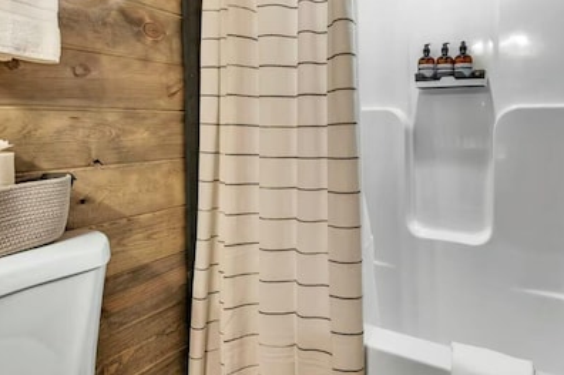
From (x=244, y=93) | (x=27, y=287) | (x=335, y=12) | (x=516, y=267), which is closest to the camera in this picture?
(x=27, y=287)

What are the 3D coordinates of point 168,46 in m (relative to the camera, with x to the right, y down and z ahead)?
(-0.40, -0.51, 1.47)

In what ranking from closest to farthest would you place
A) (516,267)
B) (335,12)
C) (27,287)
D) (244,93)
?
(27,287), (335,12), (244,93), (516,267)

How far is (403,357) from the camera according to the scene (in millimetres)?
1203

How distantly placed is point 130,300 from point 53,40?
2.72 feet

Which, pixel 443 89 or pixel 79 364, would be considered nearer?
pixel 79 364

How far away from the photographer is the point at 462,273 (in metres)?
1.90

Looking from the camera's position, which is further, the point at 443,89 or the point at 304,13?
the point at 443,89

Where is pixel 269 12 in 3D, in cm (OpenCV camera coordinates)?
(-4, -58, 130)

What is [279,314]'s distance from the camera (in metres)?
1.41

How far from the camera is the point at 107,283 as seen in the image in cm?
135

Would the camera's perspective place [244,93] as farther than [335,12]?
Yes

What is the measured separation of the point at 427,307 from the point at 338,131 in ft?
3.96

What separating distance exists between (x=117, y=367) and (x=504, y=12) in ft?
6.62

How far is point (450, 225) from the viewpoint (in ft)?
6.38

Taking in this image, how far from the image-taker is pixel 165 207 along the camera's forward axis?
1.52 meters

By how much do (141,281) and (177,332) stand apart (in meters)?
0.29

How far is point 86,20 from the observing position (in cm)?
119

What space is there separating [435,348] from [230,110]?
990 millimetres

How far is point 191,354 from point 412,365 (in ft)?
2.66

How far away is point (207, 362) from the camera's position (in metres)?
1.62

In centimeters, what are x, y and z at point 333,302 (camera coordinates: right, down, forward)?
(16, 34, 128)

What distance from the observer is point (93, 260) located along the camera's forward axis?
1.07 metres
